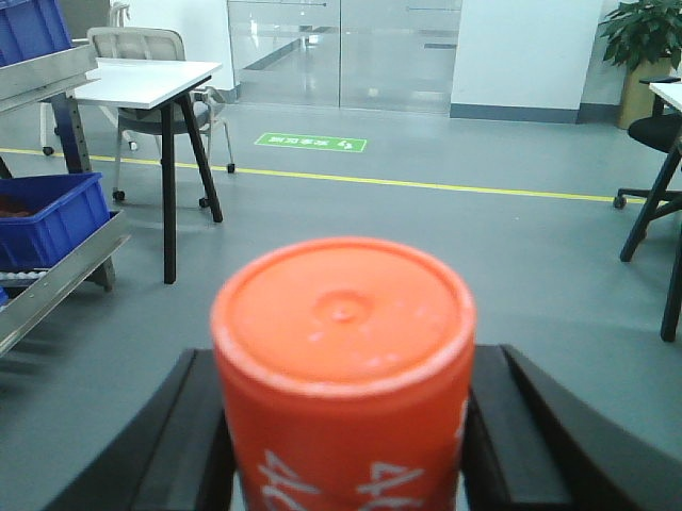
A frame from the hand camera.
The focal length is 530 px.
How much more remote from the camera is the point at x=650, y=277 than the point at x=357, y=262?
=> approx. 2.07 metres
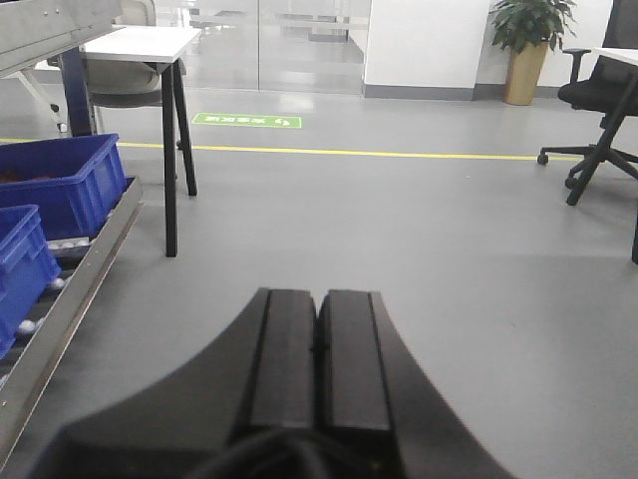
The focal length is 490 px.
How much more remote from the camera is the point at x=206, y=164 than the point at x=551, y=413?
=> approx. 1.51 metres
